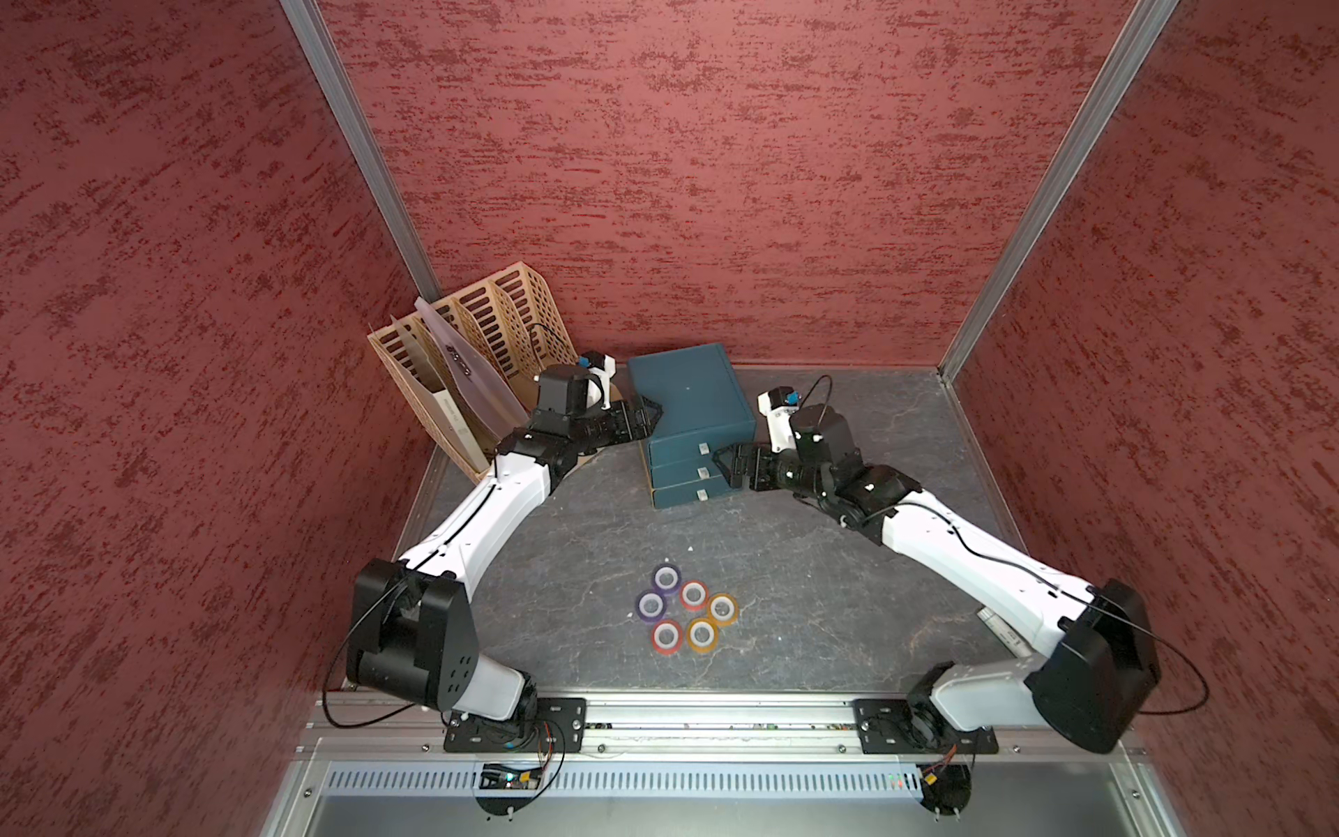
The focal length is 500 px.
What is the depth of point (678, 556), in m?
0.93
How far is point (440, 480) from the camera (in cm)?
104.6
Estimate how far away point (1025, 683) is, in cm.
49.3
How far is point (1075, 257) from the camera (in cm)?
87.9
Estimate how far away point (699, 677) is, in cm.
80.1
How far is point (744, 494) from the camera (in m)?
1.01
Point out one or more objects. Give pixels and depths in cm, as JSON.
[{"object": "white beige paper folder", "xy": [434, 383], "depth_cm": 79.4}]
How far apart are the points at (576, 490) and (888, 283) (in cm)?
79.2
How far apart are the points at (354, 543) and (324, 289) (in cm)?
42.4
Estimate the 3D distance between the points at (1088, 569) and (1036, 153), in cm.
72.0
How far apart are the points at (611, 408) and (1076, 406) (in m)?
0.80
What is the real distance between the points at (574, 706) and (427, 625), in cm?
43.6
